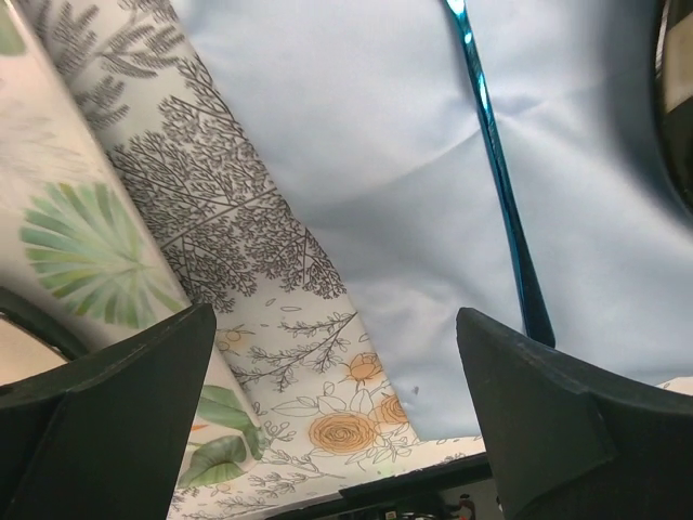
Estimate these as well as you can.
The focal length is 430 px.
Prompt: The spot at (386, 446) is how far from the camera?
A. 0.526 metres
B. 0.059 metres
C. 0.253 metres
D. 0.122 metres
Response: C

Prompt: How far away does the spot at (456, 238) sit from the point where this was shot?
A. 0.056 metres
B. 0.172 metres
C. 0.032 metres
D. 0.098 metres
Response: B

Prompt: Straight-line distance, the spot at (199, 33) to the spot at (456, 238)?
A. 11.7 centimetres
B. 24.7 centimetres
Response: A

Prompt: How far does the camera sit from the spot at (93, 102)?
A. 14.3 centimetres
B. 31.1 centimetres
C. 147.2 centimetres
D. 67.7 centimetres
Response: A

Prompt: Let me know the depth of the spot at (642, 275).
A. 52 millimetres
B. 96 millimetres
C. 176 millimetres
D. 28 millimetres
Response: C

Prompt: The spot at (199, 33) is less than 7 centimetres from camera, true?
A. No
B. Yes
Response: A

